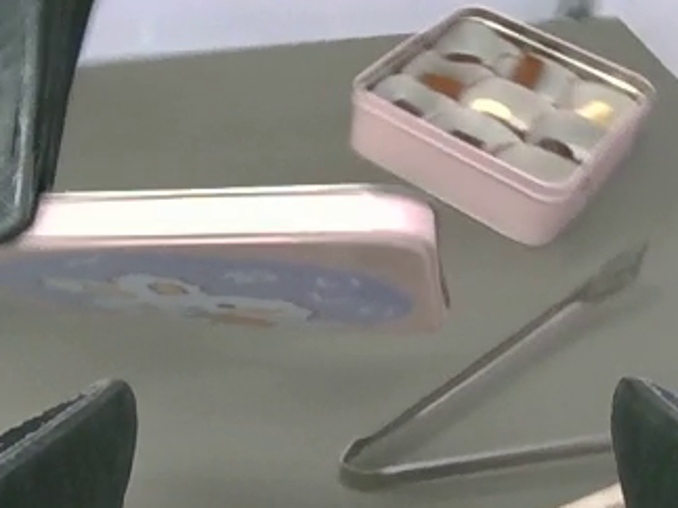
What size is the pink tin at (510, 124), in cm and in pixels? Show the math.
Actual size: about 20.1 cm
Endpoints: (380, 59), (609, 174)
Size in the image = sqrt((609 - 380)^2 + (174 - 59)^2) = 256 px
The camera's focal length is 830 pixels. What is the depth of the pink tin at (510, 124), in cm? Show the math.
Depth = focal length * actual size / size in the image = 830 * 20.1 / 256 = 65.2 cm
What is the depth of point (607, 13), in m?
0.864
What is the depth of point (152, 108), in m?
0.656
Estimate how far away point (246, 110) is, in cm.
66.8
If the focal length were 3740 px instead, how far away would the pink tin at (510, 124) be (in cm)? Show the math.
Depth = focal length * actual size / size in the image = 3740 * 20.1 / 256 = 293.6 cm
